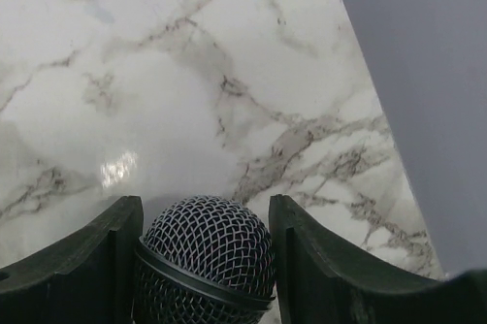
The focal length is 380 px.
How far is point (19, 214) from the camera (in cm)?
14.6
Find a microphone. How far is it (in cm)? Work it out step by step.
Location: (204, 272)
Opposite edges: (134, 286), (269, 307)
Span in the image = sqrt((269 - 134)^2 + (307 - 286)^2) = 137 px
Actual span ≈ 4.2 cm
Distance = focal length * actual span / span in the image = 380 * 4.2 / 137 = 11.6 cm
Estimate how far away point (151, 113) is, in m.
0.17
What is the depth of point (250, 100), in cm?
18.8
